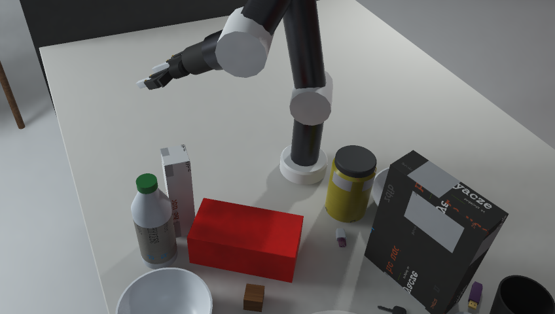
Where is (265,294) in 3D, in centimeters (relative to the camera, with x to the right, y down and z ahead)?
(-2.0, 22.1, 77.9)

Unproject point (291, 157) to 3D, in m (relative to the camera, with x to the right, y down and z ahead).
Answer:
(0.028, 0.002, 0.965)

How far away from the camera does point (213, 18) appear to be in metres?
1.47

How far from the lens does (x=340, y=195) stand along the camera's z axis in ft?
2.80

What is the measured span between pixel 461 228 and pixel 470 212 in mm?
25

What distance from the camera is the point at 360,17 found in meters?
1.53

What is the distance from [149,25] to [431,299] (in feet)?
3.52

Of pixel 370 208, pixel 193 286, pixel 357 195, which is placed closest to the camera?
pixel 193 286

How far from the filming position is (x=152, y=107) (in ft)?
3.70

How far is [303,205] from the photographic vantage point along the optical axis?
92.5 centimetres

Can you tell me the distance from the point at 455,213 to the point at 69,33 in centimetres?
112.0

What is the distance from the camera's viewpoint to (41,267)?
161.1 centimetres

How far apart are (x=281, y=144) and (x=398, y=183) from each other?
1.299ft

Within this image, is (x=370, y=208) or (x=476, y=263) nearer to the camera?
(x=476, y=263)

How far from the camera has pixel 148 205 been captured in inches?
28.00

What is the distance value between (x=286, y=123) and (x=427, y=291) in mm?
506

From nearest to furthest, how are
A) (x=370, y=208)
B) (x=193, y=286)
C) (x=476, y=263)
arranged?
(x=476, y=263)
(x=193, y=286)
(x=370, y=208)

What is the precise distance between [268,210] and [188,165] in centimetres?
16.1

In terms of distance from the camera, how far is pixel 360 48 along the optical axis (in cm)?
138.5

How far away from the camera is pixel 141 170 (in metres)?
0.97

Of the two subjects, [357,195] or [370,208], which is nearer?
[357,195]

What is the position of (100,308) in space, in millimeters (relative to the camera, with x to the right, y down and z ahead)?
(-555, 475, 1514)
